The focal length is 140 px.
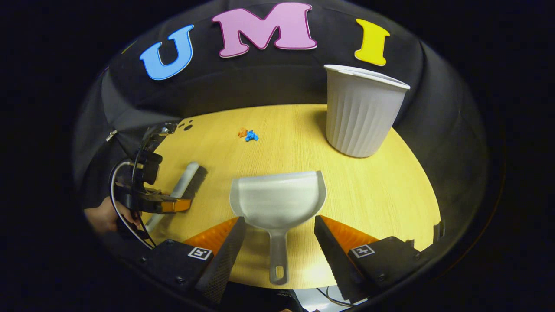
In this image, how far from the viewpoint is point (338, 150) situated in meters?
0.356

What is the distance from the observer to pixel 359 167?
1.039 feet

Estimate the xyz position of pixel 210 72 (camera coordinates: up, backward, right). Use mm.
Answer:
(437, -443, -302)

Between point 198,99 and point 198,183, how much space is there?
51.8 cm

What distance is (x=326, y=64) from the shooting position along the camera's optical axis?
1.398ft

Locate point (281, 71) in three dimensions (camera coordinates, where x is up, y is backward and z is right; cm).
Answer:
(41.8, -47.1, 1.3)

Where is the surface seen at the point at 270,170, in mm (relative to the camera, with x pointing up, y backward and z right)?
(-31, -349, -19)

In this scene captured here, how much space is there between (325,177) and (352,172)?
0.075 meters

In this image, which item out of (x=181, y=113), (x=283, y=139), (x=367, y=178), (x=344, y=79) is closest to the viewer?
(x=344, y=79)

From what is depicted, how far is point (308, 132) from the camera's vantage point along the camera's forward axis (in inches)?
17.63

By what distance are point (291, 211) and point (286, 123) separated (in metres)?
0.364

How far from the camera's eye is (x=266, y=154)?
391mm

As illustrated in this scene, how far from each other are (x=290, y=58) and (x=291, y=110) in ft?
0.893

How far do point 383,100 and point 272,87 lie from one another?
476 millimetres

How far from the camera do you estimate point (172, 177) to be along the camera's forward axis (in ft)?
1.163

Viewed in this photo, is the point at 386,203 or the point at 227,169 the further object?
the point at 227,169

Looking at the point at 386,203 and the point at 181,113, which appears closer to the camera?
the point at 386,203

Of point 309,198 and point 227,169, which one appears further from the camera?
point 227,169

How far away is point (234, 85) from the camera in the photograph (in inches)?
20.53

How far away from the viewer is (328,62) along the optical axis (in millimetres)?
415

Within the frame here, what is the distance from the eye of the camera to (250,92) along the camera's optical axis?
0.566 metres

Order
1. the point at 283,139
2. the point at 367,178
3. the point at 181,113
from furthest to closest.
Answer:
the point at 181,113
the point at 283,139
the point at 367,178

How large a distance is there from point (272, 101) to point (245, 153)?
1.193 feet
